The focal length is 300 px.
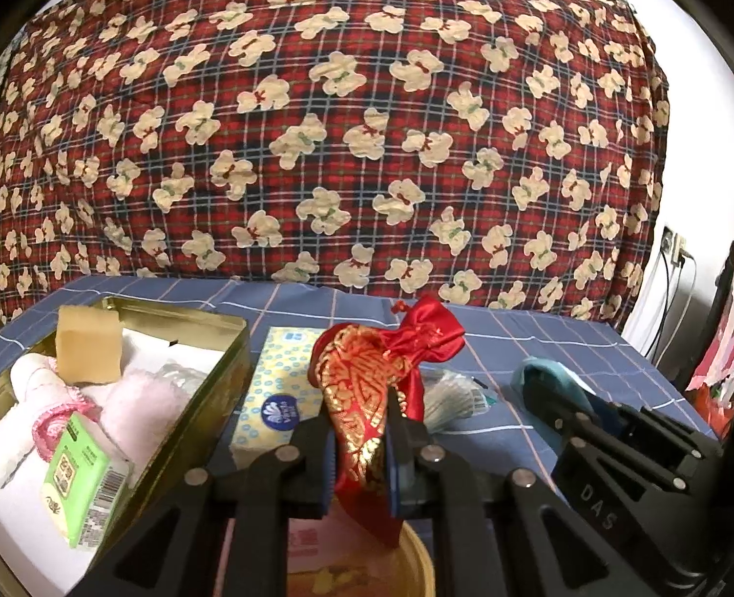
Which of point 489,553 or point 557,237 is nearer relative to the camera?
point 489,553

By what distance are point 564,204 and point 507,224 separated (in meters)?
0.133

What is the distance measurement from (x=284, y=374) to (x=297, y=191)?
299 millimetres

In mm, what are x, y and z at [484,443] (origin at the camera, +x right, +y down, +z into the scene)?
(97, 117, 210)

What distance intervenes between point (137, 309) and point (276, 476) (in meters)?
0.291

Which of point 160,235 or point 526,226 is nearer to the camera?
point 160,235

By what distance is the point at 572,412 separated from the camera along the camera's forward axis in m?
0.115

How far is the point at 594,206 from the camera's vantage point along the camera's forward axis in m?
0.438

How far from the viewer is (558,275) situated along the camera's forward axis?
1.621ft

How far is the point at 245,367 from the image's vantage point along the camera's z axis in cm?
23.3

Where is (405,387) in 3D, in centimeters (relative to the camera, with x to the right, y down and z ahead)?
(1.6, 3.7, 12.1)

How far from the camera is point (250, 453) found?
128 millimetres

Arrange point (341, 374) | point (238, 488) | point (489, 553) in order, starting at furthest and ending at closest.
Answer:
point (341, 374)
point (238, 488)
point (489, 553)

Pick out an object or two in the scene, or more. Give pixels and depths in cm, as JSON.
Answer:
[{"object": "tin", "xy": [222, 378], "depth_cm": 18.5}]

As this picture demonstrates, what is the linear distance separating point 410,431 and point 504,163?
0.468m

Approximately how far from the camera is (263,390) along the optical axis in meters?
0.166

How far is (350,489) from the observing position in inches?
3.15

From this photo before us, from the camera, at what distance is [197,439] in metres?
0.146
